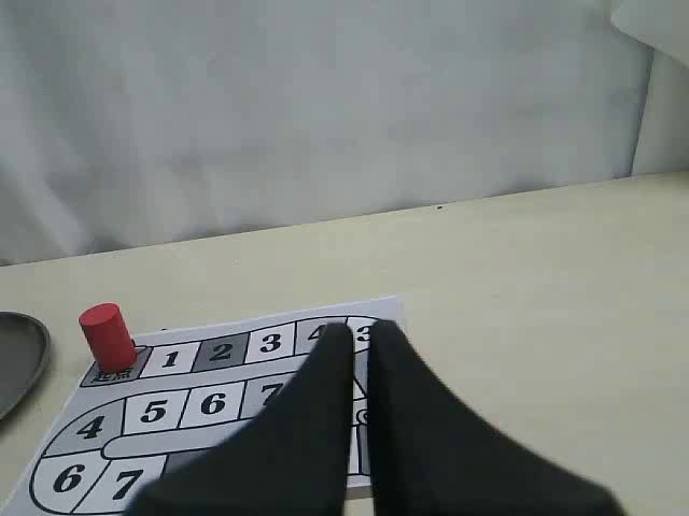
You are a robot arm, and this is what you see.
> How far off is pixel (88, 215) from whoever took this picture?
Roughly 28.5 in
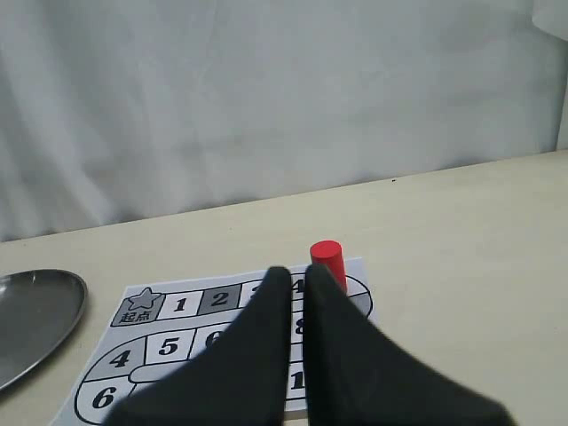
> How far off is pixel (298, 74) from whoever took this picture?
Roughly 26.5 in
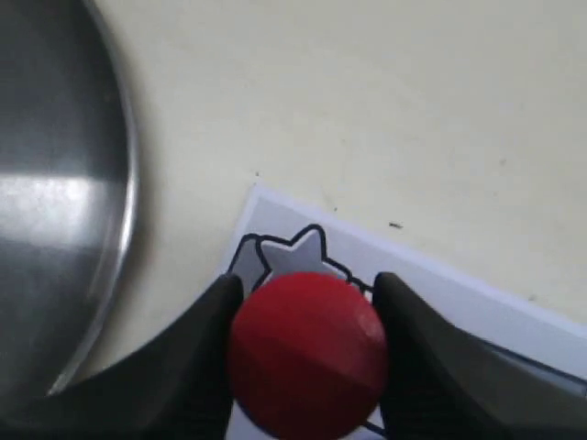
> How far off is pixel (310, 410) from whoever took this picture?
Roughly 3.4 in
